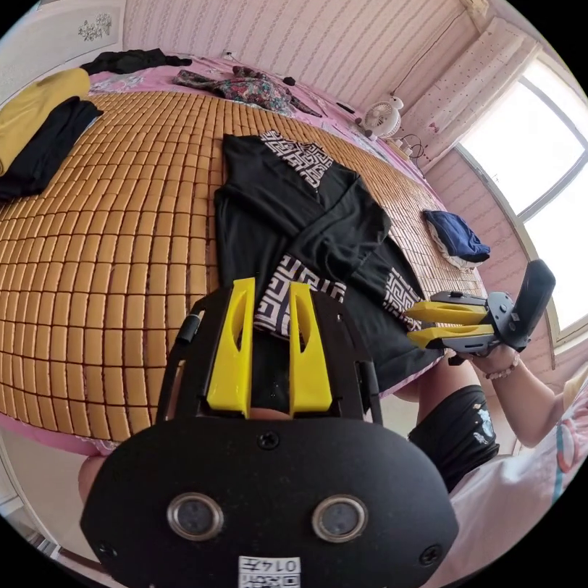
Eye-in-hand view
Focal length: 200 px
Query: depth from camera for the spot at pixel (235, 301)
[cm]
Result: 9.9 centimetres
Query: Which is farther away in this picture, the spot at pixel (281, 205) or the spot at pixel (423, 414)?
Result: The spot at pixel (423, 414)
Query: Of the spot at pixel (358, 171) and the spot at pixel (376, 344), which sits deeper in the scene?
Result: The spot at pixel (358, 171)
Query: Camera distance of the spot at pixel (296, 269)? [cm]
Result: 29.6 centimetres
Query: Under 20 centimetres from the camera, the spot at pixel (152, 122)?
Result: No
